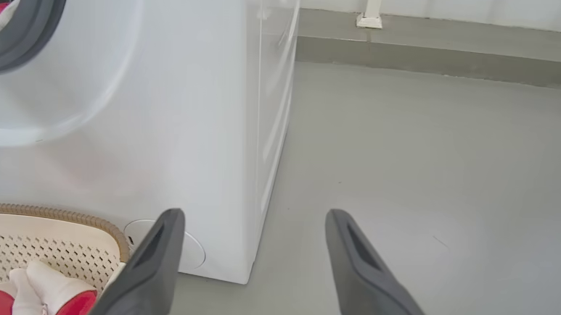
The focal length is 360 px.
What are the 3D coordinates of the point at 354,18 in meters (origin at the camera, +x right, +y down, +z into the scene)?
(0.228, -0.440, 1.201)

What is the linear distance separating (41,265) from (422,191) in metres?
0.637

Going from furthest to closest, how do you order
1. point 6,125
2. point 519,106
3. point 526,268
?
point 519,106 → point 526,268 → point 6,125

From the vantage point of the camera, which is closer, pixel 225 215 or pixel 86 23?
pixel 86 23

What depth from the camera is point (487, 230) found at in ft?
2.043

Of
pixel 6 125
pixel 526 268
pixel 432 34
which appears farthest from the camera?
pixel 432 34

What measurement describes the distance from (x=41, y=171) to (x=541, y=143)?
959mm

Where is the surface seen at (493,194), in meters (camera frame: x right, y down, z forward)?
(0.391, 0.070, 0.693)

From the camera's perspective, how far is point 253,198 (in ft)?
1.359

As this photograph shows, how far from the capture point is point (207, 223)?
0.394 metres

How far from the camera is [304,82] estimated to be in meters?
1.004

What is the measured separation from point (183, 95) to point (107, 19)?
0.083 m

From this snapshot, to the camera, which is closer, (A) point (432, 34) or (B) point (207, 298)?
(B) point (207, 298)

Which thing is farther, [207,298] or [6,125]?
[207,298]

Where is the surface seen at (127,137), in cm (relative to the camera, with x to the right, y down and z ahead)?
(-14.7, -2.0, 33.0)

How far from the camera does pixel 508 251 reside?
1.939ft

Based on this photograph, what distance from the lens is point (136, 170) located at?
35.7 cm

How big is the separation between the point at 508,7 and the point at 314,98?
0.728m

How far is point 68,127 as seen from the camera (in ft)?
1.121

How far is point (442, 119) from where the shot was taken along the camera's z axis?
2.918 feet

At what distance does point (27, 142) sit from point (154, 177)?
14.7cm

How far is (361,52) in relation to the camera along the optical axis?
3.524ft

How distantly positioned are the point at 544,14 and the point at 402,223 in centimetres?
98.5
